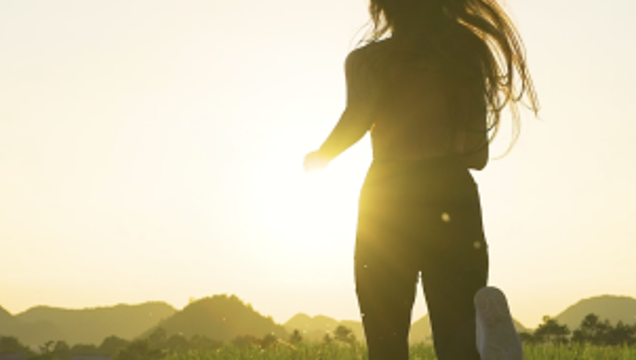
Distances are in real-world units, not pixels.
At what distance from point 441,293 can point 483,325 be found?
271mm

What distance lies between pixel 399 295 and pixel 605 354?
572cm

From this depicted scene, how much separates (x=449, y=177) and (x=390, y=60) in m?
0.52

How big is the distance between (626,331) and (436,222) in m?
9.21

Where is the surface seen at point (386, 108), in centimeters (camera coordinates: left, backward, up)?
(-27, -416, 28)

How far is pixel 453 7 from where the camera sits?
168 inches

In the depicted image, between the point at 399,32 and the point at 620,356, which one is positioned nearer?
the point at 399,32

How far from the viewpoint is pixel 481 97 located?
4.22 m

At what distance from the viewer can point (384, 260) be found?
4098mm

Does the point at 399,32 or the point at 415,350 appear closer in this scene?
the point at 399,32

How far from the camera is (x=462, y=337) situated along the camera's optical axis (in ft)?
13.5

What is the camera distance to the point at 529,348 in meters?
11.4

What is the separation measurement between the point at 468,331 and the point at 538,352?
6749mm

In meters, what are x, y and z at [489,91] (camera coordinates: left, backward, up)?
(-0.71, -4.29, 0.36)

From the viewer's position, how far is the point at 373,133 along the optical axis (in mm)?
4216

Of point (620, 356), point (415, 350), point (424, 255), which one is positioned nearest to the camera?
point (424, 255)

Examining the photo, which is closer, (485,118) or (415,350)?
(485,118)

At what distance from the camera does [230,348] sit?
1457 cm

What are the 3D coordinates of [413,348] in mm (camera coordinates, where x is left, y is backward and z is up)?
(-1155, -12595, -2017)

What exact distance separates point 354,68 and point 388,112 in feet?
0.75

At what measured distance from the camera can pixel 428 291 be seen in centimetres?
419

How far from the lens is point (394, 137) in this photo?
414cm

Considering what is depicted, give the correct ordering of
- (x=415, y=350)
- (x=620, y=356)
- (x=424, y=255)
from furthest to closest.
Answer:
1. (x=415, y=350)
2. (x=620, y=356)
3. (x=424, y=255)
